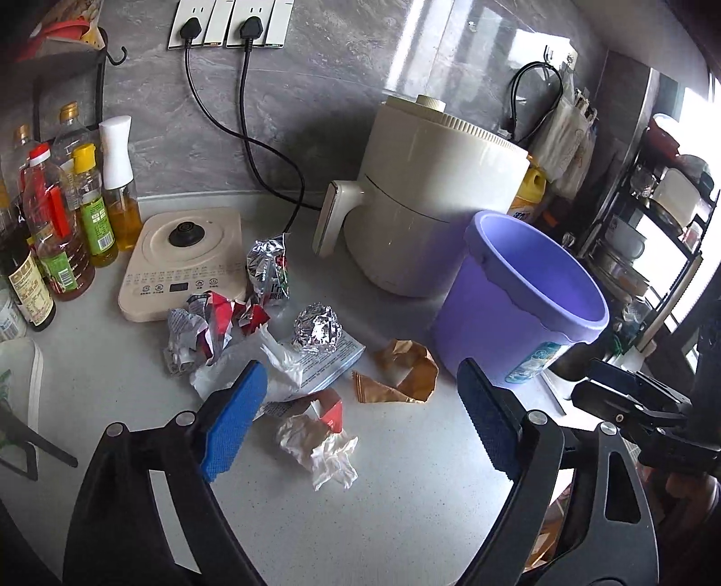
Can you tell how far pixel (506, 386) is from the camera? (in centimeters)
27.7 cm
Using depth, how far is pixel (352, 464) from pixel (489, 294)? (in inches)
7.9 in
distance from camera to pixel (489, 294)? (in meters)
0.239 m
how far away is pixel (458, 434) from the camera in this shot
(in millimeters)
260 mm
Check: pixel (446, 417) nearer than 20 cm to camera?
No
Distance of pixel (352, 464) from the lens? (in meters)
0.217 m
